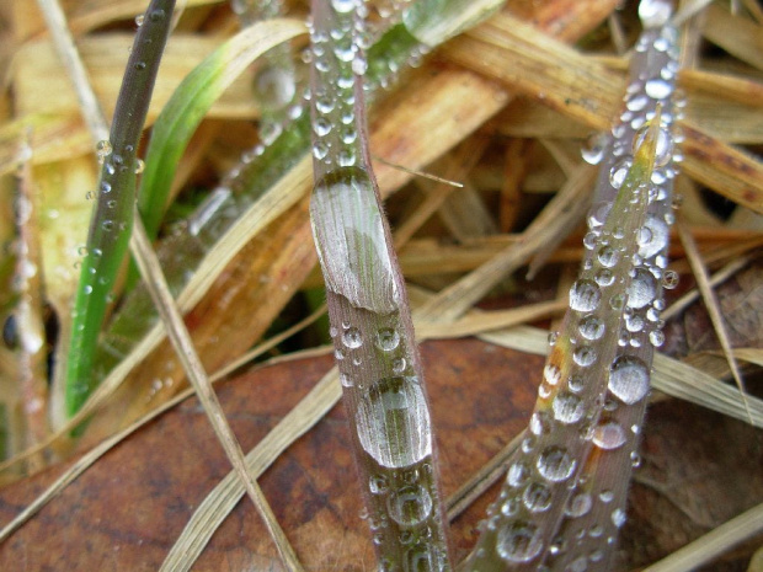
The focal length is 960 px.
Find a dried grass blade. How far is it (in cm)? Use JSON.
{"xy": [711, 306], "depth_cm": 5.5}
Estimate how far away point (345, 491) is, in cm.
5.0
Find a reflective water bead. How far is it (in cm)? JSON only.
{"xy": [629, 379], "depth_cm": 4.7}
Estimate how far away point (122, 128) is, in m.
0.050
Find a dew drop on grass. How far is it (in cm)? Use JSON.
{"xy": [395, 422], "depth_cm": 4.5}
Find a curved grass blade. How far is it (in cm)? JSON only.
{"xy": [197, 108], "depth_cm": 5.7}
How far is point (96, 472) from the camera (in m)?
0.053
